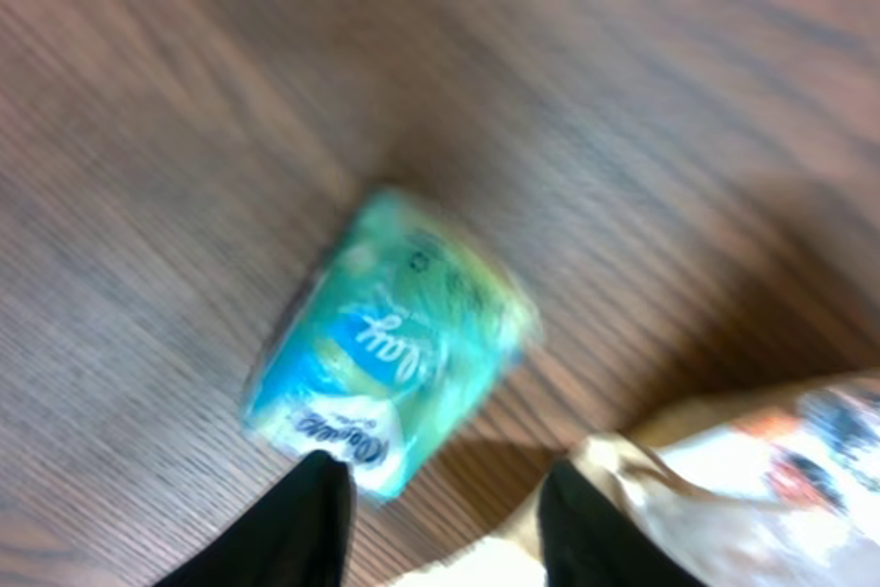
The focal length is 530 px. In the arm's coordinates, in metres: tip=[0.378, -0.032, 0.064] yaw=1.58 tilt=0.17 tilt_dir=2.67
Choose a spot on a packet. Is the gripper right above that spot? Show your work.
Packet: pixel (418, 318)
Spot straight below the gripper: (424, 384)
Error right in the picture ≈ -0.001 m
Error up in the picture ≈ 0.017 m
Picture right, in the arm's axes = (cos(yaw), sin(yaw)) = (cos(1.58), sin(1.58)) = (-0.009, 1.000)
Picture up, in the arm's axes = (-sin(yaw), cos(yaw)) = (-1.000, -0.009)
Move = error right * picture right + error up * picture up = -0.001 * (-0.009, 1.000) + 0.017 * (-1.000, -0.009) = (-0.017, -0.001) m
New position = tip + move = (0.378, -0.032) + (-0.017, -0.001) = (0.361, -0.033) m
Length of the move = sqrt((-0.017)^2 + (-0.001)^2) = 0.017 m
Lined up (within 0.02 m)? 0.017 < 0.02, so yes
